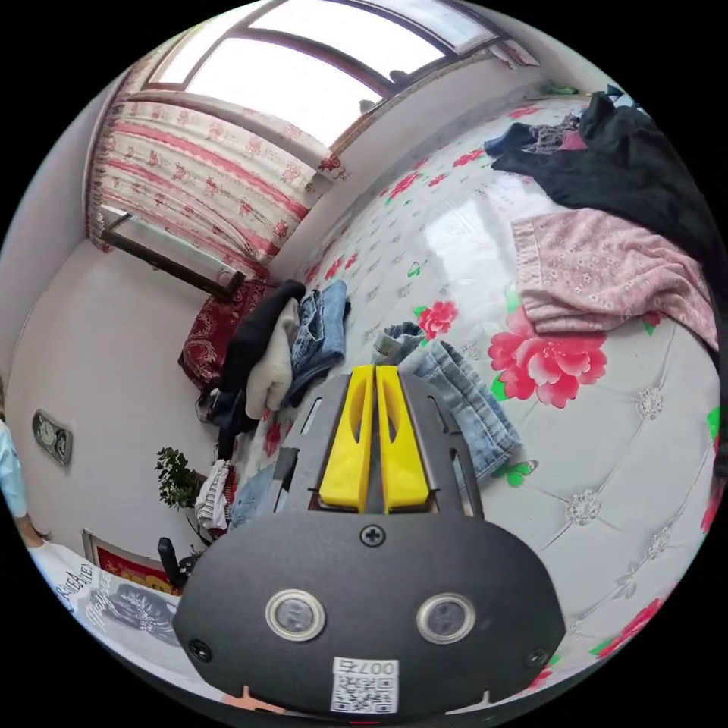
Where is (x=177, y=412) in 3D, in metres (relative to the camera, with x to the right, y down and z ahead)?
(-1.667, 0.345, 1.437)

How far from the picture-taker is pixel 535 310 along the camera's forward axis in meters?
0.21

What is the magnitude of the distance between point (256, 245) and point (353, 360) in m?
1.61

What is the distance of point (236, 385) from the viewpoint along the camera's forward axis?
1.984 feet

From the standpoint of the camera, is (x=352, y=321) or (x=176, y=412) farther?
(x=176, y=412)

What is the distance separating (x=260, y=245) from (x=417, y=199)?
1.36 m

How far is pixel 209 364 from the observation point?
1.33m

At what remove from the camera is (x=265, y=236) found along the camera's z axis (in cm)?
136.4

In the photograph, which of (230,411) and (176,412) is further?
(176,412)

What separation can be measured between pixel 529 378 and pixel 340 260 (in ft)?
3.28

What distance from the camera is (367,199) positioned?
1147mm

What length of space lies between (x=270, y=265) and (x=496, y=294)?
1.89 metres

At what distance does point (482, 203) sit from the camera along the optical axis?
1.222ft

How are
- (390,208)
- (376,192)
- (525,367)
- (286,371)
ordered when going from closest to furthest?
1. (525,367)
2. (286,371)
3. (390,208)
4. (376,192)

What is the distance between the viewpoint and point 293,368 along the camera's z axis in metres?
0.60

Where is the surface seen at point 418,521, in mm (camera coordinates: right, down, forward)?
(14, 39, 47)

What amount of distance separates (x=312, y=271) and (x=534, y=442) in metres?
1.51

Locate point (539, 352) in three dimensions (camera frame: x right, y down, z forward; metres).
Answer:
(0.214, -0.027, 0.209)

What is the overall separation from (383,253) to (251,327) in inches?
18.61

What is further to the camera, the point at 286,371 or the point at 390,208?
the point at 390,208

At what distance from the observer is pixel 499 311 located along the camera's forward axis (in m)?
0.27

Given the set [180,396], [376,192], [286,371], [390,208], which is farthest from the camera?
[180,396]

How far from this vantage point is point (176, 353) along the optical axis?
1548 millimetres
